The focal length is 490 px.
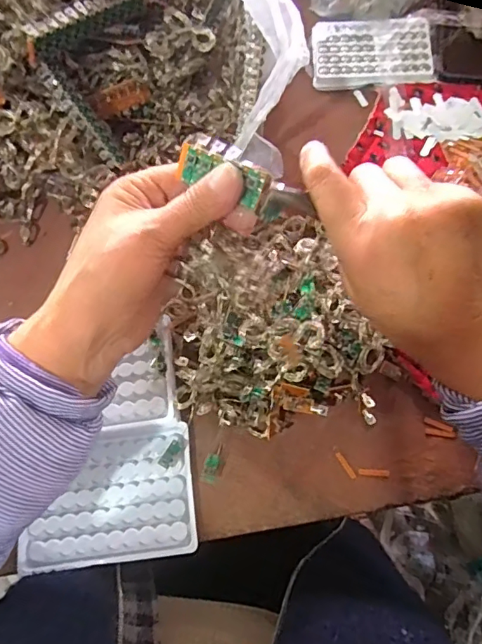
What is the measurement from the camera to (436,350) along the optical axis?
27.1 centimetres

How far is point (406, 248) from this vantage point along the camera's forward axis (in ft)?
0.82

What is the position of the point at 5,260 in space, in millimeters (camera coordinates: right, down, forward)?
(-231, -61, 478)

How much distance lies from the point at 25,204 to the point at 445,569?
3.341 feet

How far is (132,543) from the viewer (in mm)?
358

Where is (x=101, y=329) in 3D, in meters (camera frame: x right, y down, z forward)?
(-0.076, 0.004, 0.266)

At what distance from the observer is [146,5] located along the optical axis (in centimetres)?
44.3

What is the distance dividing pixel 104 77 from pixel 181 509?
40.1 centimetres

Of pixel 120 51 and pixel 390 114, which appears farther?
pixel 390 114

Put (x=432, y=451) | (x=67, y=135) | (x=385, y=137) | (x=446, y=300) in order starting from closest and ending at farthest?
1. (x=446, y=300)
2. (x=432, y=451)
3. (x=67, y=135)
4. (x=385, y=137)

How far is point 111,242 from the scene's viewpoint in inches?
10.19

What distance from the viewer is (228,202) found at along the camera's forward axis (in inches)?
10.61

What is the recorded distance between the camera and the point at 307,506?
363 millimetres

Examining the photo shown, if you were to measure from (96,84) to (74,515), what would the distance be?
15.39 inches

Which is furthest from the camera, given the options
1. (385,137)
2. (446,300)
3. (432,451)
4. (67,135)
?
(385,137)

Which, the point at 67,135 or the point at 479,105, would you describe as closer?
the point at 67,135

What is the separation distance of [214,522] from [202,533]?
0.45 inches

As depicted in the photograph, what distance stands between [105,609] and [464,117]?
529 millimetres

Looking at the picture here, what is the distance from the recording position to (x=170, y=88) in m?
0.46

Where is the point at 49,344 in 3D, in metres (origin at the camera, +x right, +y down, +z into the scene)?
(-0.101, 0.012, 0.258)

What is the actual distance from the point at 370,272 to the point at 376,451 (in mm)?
175

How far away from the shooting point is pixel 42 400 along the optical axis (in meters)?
0.26
